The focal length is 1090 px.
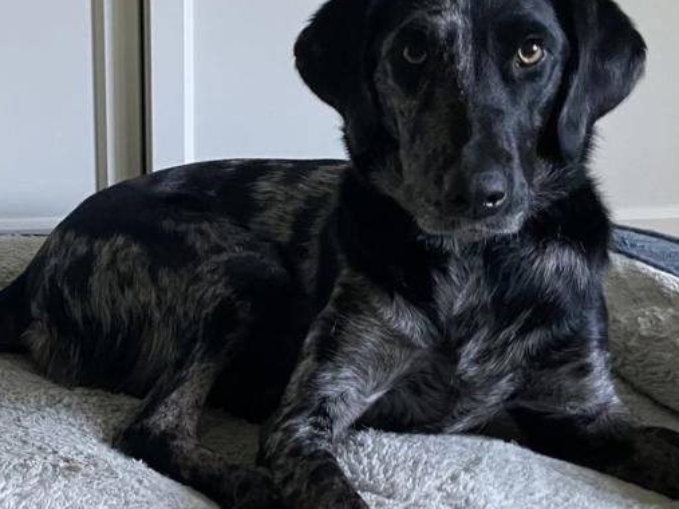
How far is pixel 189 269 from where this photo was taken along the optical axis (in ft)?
5.56

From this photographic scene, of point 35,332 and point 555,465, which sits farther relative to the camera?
point 35,332

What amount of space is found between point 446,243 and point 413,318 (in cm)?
11

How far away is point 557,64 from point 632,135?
1.22 meters

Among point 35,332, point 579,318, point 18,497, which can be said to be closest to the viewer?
point 18,497

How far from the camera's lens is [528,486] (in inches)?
52.9

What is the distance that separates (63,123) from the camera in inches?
90.6

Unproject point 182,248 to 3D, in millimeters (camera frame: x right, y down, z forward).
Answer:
(-250, -9, 1723)

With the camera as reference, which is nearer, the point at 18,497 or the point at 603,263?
the point at 18,497

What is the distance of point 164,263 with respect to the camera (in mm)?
1704

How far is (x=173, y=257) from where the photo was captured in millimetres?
1709

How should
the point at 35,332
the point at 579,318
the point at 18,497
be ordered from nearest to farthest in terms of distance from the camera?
the point at 18,497, the point at 579,318, the point at 35,332

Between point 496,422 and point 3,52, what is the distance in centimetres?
132

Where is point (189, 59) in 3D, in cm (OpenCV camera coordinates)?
(-32, -42, 231)

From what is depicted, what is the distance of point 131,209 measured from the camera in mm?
1773

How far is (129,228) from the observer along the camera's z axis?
68.6 inches

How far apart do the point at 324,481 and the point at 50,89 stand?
1.33 m

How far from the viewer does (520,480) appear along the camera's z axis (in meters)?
1.36

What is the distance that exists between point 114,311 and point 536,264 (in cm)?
64

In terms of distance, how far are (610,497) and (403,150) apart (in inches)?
18.8

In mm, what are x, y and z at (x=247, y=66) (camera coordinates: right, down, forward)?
(-200, -405, 2342)

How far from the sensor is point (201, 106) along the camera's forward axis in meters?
2.35

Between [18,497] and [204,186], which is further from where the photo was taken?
[204,186]
